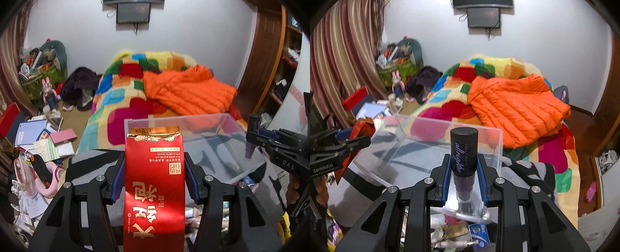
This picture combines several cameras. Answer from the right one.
nearer of the surface at (401,153) and the black-capped bottle seen at (464,155) - the black-capped bottle seen at (464,155)
nearer of the surface at (548,141) and the surface at (515,54) - the surface at (548,141)
nearer of the surface at (457,171) and the surface at (553,97) - the surface at (457,171)
nearer of the surface at (536,65) and the surface at (477,82) - the surface at (477,82)
dist the black-capped bottle seen at (464,155) to the surface at (553,97) - 0.530 meters
